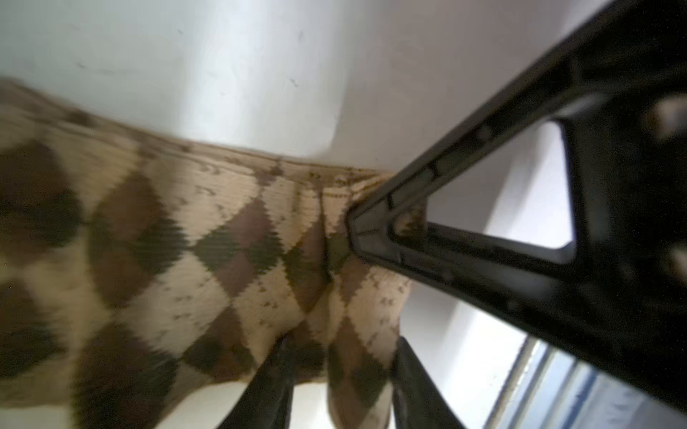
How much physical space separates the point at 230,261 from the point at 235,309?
0.054 ft

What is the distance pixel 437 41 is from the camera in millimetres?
91

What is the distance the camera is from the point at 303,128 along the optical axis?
0.086 metres

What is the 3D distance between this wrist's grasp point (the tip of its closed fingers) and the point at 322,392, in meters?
0.036

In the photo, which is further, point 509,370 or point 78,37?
point 509,370

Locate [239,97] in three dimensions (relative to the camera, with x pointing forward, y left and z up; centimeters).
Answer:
(7.9, 3.4, 3.6)

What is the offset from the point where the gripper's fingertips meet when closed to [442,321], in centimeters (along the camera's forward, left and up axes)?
(2.9, -5.2, -0.1)

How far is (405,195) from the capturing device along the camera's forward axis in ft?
0.236

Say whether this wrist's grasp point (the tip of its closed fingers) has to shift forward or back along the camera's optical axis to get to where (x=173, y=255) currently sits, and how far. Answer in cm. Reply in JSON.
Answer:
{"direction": "back", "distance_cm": 1.9}

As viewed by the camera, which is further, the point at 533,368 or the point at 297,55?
the point at 533,368

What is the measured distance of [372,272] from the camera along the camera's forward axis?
0.081 meters

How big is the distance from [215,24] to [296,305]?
8.9 centimetres

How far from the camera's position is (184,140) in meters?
0.078

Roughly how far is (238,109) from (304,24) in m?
0.034

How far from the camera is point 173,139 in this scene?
7.7 cm

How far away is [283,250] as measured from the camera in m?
0.083

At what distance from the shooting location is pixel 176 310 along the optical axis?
0.255 feet

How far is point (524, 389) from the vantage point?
0.149 meters

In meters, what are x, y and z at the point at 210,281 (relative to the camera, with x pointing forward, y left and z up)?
(0.079, 0.044, -0.021)

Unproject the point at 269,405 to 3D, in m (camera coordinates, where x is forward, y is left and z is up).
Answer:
(0.067, 0.021, -0.051)

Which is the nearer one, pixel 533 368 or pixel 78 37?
pixel 78 37

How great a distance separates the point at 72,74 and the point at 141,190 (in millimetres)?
35

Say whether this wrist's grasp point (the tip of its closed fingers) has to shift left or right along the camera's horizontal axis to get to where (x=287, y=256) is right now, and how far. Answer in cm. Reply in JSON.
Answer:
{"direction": "left", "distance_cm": 1.9}

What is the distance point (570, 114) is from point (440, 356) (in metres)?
0.121
